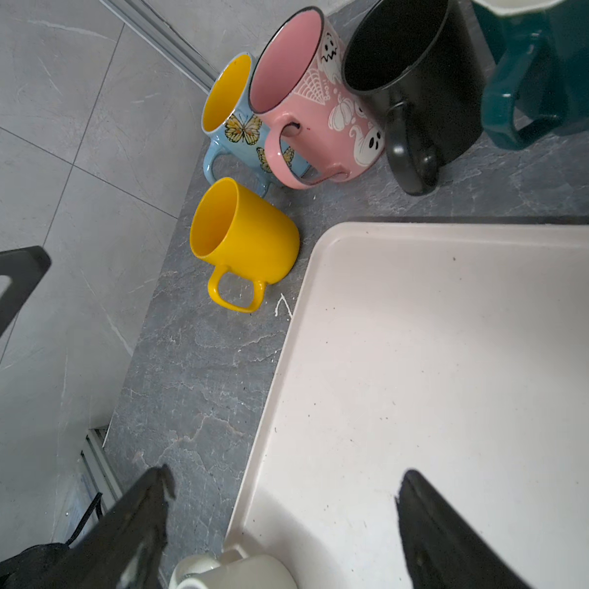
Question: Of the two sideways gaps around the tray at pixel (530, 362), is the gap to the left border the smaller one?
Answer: No

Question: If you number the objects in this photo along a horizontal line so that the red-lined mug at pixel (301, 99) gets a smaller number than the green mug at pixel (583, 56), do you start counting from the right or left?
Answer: Left

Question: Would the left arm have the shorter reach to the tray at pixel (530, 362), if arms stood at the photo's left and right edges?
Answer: No

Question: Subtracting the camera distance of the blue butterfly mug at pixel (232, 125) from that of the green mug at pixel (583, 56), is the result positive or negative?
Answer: Negative

